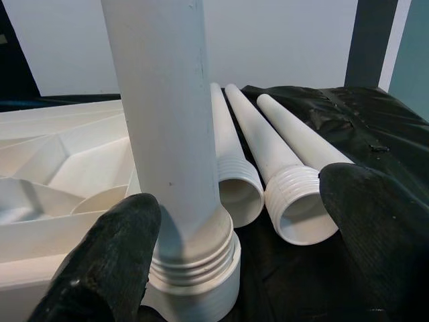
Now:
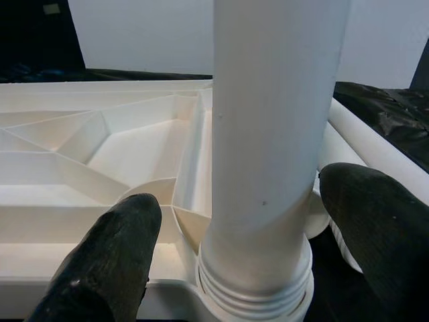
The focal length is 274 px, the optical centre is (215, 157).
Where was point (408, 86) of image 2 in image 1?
[343, 85]
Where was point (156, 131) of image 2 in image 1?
[114, 147]
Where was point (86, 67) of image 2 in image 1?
[42, 95]
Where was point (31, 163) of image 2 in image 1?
out of view
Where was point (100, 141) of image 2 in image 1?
[59, 162]
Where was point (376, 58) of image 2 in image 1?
[312, 62]
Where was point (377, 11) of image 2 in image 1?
[305, 22]
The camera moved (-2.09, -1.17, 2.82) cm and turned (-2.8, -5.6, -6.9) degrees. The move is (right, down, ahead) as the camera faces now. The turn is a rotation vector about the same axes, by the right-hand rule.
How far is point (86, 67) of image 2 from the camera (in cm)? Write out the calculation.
Match in image 1: (42, 95)
Lens distortion: small
Corrected for the turn = (42, 95) rotated by (2.8, 5.6, 6.9) degrees = (84, 66)
Disparity in x = 84 - 86 = -2 px, too small to triangulate
Estimated depth ~ 68.3 cm
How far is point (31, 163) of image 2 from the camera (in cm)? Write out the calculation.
Match in image 1: out of view, so can't triangulate
Estimated depth ~ 23.9 cm
